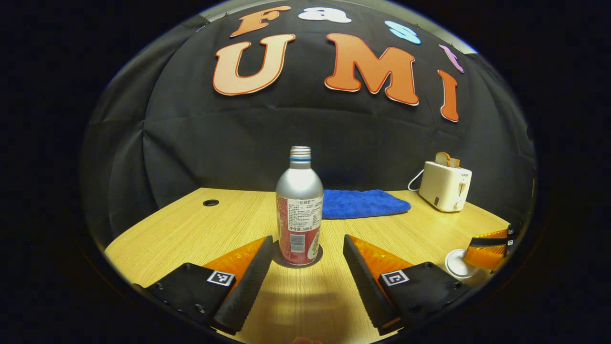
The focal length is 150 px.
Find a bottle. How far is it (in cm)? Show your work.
Location: (300, 185)
Edge pixels: (276, 205), (321, 205)
Size in pixels = 321 − 276 = 45 px
Real size ≈ 6.1 cm
Distance from the camera = focal length × real size ÷ size in pixels = 150 × 6.1 ÷ 45 = 20.3 cm
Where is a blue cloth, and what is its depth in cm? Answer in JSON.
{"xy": [346, 204], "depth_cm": 44.5}
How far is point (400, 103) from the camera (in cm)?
42.8
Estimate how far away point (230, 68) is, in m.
0.36
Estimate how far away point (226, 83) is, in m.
0.38
